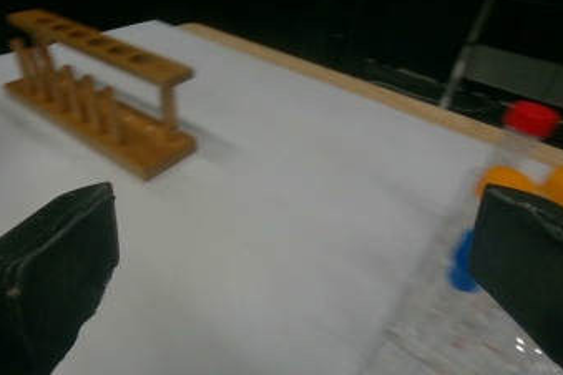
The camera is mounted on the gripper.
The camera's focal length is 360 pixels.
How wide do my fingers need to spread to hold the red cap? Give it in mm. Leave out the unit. 15
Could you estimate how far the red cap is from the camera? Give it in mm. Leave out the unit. 191
